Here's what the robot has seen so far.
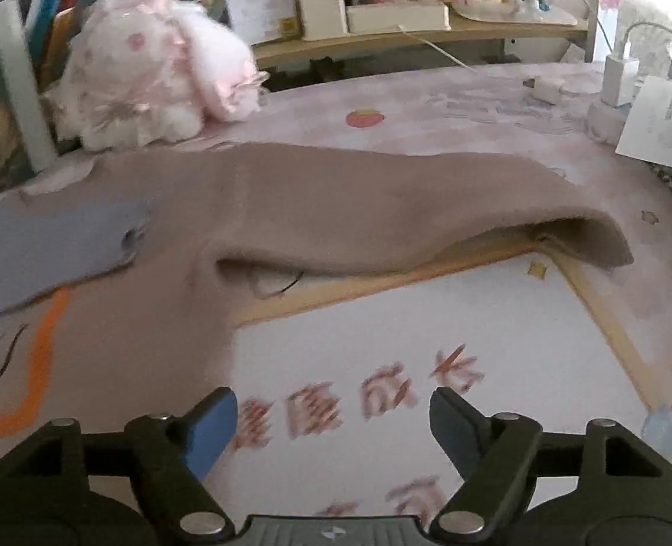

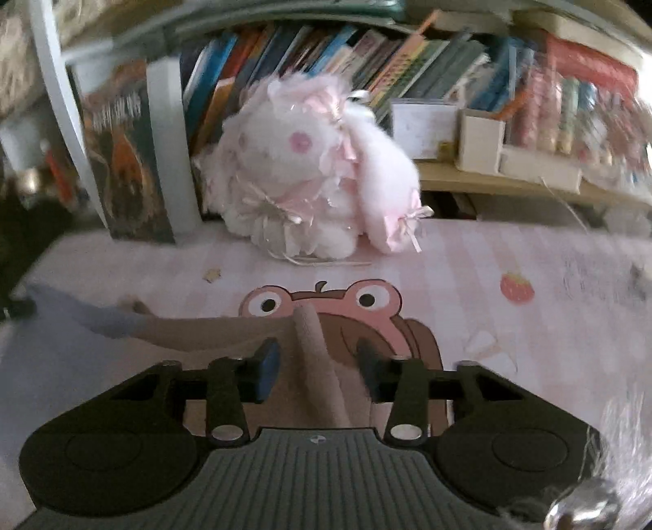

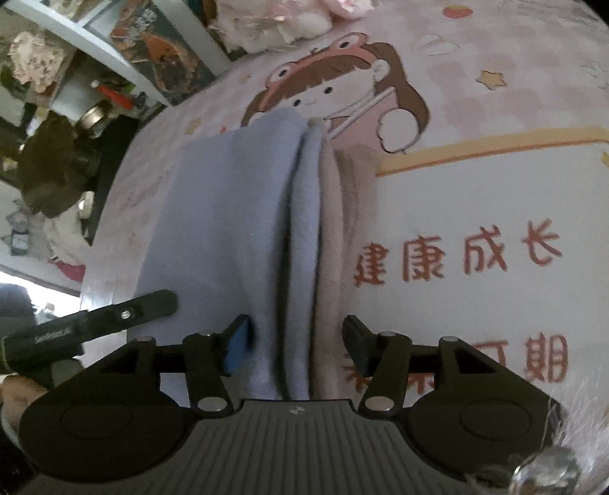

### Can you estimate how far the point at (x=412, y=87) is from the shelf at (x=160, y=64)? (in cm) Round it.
46

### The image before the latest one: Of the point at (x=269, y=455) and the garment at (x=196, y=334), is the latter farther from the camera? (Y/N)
Y

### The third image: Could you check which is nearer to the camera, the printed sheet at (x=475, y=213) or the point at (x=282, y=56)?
printed sheet at (x=475, y=213)

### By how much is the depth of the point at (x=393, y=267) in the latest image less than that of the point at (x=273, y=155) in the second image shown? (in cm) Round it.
8

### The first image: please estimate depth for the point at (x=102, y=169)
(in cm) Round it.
39

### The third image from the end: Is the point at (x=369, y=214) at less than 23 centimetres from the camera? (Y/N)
N

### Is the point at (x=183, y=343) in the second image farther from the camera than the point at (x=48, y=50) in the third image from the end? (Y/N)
N

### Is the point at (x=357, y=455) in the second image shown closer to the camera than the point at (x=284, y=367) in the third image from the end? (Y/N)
Y

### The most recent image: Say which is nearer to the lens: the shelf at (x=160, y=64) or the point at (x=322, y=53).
point at (x=322, y=53)

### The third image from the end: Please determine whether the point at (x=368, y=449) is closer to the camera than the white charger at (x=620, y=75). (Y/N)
Y

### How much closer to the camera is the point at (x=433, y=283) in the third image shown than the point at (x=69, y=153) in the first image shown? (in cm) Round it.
31

